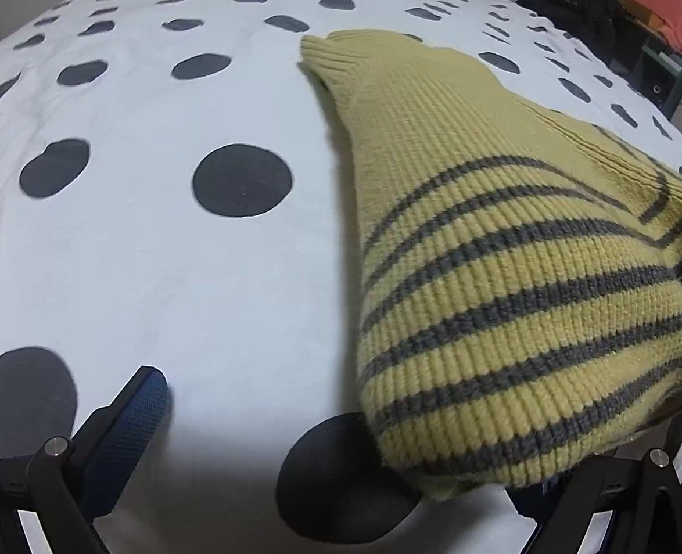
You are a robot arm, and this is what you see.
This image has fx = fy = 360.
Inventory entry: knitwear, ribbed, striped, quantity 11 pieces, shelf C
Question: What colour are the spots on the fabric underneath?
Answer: The spots are black.

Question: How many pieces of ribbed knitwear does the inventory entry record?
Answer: The entry records 11 pieces.

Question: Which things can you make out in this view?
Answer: I can see a striped knit item, a spotted cloth, the gripper's two fingers and some dark and reddish things in the top right corner.

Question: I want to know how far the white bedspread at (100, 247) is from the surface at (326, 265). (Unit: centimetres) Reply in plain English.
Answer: Somewhere around 11.0 centimetres.

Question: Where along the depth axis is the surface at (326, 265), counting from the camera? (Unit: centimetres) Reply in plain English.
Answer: I'd say 16.0 centimetres.

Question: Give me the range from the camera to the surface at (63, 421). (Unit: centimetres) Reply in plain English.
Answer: It's 9.9 centimetres away.

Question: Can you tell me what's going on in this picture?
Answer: A yellow ribbed knit item with dark stripes is at a gripper's fingers, over a white fabric covered in black spots.

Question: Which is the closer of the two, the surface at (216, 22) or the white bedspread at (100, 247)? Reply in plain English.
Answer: The white bedspread at (100, 247).

